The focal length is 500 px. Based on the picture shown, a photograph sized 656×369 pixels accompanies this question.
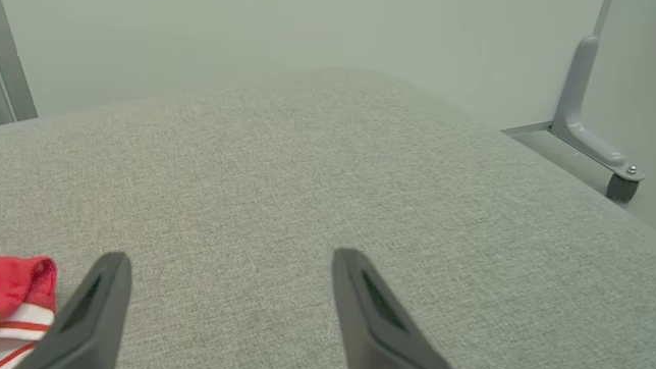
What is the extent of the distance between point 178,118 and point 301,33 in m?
0.445

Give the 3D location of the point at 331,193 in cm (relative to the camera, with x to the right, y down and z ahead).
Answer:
(0.1, 0.6, 32.5)

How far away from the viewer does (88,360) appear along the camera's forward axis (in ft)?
0.237

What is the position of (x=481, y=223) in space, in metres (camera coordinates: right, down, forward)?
(0.086, 0.023, 0.314)

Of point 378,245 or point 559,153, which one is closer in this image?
point 378,245

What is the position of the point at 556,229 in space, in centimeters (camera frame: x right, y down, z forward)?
(12.7, 2.7, 31.8)

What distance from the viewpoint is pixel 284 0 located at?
30.44 inches

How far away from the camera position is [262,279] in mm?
252

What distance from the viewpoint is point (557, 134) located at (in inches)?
45.52

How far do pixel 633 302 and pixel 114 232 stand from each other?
0.882 ft

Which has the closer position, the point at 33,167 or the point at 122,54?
the point at 33,167

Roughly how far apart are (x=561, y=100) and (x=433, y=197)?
0.900 metres

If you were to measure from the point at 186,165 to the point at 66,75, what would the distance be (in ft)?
1.538

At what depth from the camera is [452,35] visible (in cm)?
93.2

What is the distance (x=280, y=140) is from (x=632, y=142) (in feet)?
3.657

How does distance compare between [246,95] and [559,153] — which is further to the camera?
[559,153]

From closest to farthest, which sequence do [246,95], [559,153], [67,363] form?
1. [67,363]
2. [246,95]
3. [559,153]

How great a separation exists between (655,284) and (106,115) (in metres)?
0.397

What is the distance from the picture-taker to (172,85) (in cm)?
76.0

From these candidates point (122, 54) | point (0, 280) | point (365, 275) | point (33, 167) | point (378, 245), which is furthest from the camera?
point (122, 54)

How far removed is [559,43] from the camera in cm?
104.0

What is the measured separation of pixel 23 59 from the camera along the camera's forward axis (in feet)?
2.124

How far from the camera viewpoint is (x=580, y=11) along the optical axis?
101.7cm
